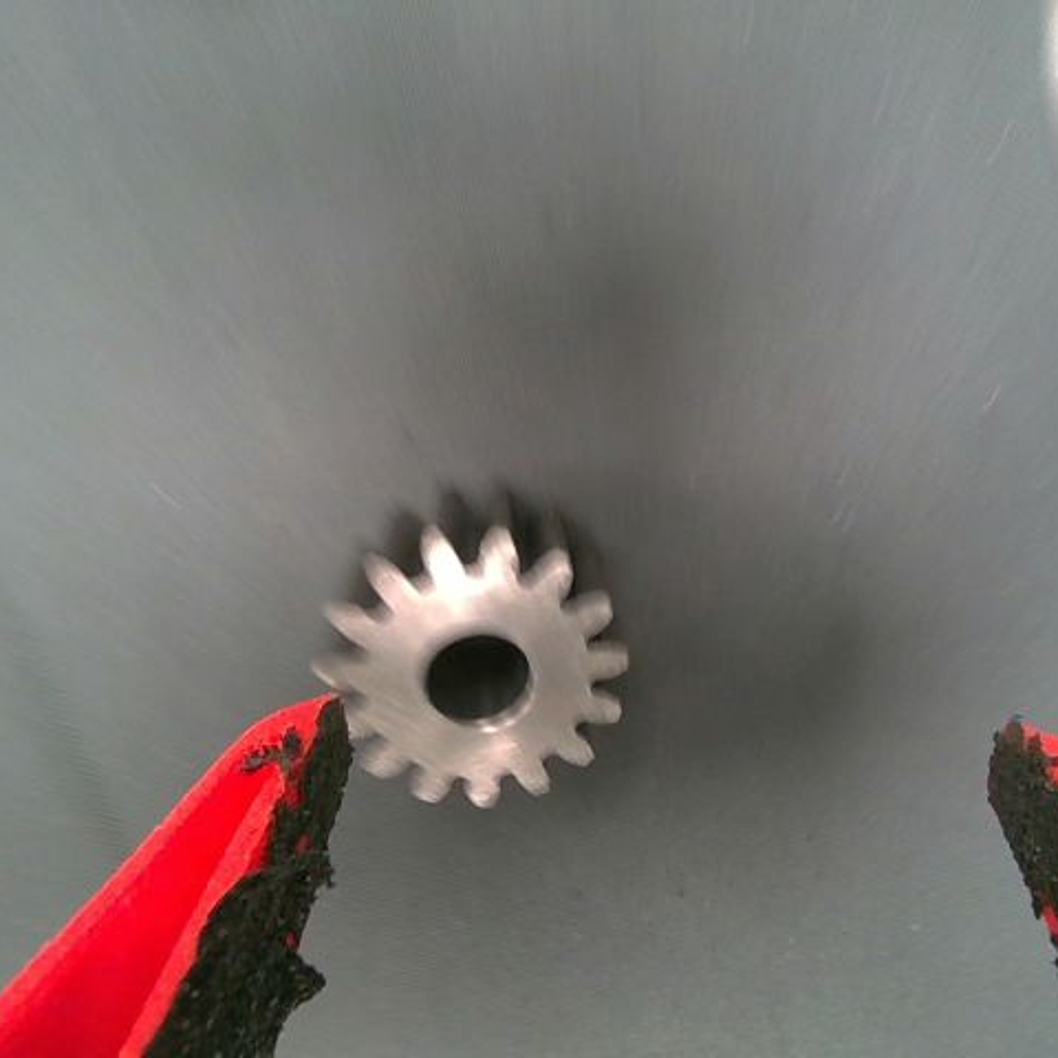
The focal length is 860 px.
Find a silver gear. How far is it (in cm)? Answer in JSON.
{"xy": [457, 600], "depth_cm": 11.6}
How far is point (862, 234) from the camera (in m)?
0.131
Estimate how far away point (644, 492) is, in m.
0.141
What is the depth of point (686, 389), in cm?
13.6
